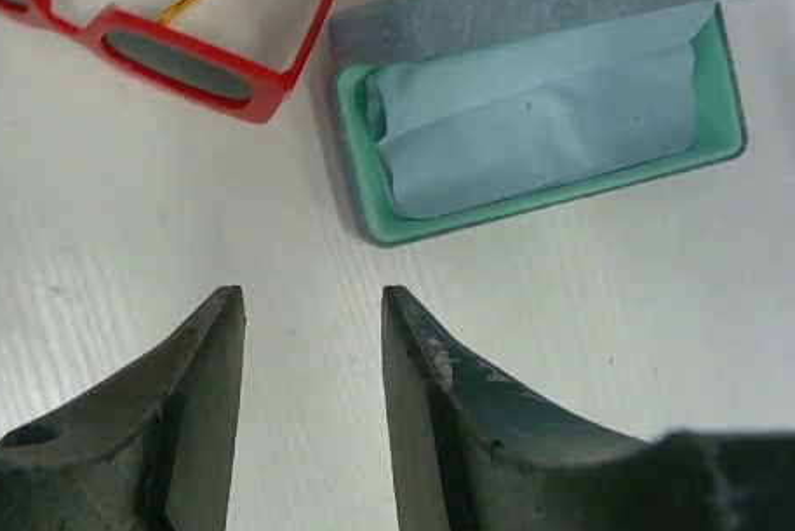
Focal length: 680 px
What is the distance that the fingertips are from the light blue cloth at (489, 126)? 0.141 m in a straight line.
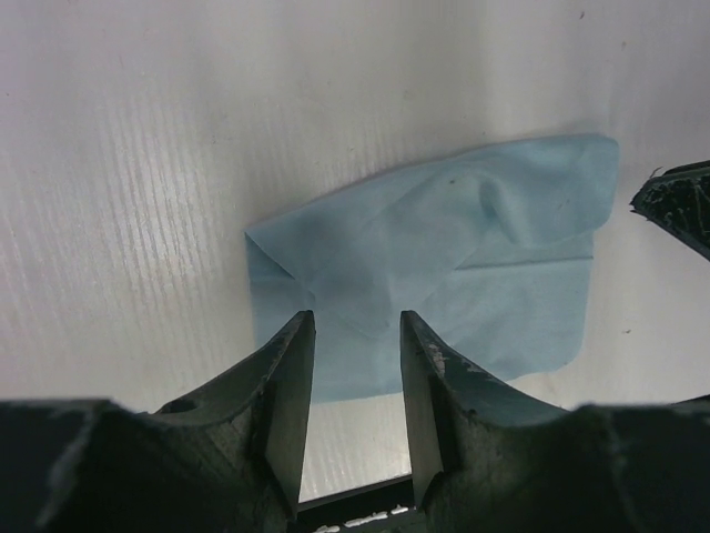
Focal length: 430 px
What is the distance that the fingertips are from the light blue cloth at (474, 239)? 0.055 m in a straight line.
